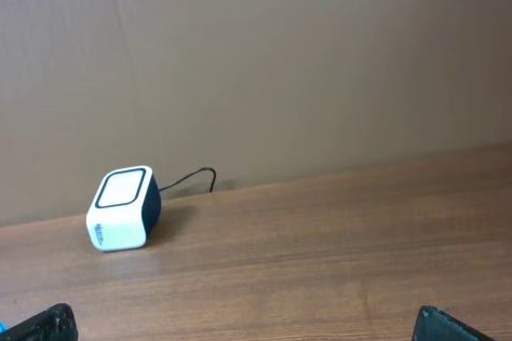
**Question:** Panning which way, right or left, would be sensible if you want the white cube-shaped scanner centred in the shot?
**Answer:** left

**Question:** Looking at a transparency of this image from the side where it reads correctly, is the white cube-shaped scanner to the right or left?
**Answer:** left

